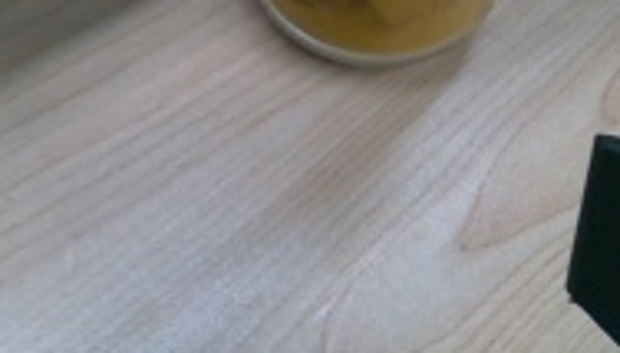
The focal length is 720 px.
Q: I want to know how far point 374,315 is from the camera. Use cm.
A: 16.6 cm
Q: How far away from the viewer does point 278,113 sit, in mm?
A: 187 mm
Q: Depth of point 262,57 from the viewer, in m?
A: 0.194 m
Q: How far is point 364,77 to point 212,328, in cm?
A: 7.9 cm
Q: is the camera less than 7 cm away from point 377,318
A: nope
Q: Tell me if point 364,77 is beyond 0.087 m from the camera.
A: yep
